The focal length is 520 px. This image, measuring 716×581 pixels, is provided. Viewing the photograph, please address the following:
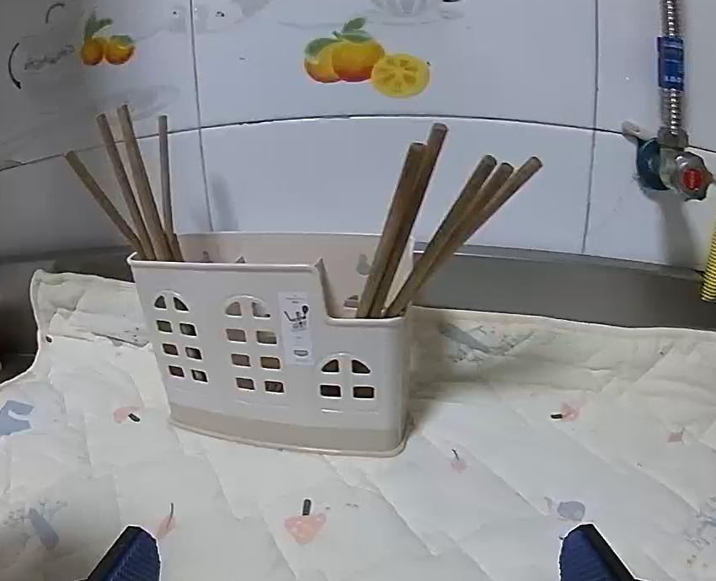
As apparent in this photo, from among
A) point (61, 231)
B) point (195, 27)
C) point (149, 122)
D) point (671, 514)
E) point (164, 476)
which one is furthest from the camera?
point (61, 231)

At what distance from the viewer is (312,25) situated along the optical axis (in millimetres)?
387

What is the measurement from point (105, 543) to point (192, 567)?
67 millimetres

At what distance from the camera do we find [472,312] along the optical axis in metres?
0.422

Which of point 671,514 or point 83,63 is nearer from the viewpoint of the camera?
point 671,514

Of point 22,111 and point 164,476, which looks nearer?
point 164,476

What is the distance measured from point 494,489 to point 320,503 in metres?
0.117

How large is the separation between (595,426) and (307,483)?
0.756 ft

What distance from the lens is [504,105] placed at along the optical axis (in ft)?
1.266

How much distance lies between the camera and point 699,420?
0.364 m

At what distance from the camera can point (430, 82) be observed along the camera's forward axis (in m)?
0.391

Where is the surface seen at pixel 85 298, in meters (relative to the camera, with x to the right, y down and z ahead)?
(-0.270, -0.002, 0.467)

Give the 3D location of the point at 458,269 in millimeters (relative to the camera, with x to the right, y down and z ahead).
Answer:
(81, -19, 418)

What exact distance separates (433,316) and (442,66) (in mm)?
205

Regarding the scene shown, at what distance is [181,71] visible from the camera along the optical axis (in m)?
0.419

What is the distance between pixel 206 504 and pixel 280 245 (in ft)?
0.622

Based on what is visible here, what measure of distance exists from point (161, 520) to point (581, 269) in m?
0.369

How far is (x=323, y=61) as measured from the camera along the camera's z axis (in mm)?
399

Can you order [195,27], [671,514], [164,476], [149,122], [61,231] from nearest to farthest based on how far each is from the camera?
1. [671,514]
2. [164,476]
3. [195,27]
4. [149,122]
5. [61,231]

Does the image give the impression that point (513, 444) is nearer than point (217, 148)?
Yes

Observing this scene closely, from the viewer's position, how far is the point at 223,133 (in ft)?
1.433

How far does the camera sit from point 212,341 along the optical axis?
34.7 cm

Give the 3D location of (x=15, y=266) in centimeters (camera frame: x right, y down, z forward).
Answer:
(-38.8, -4.5, 50.2)
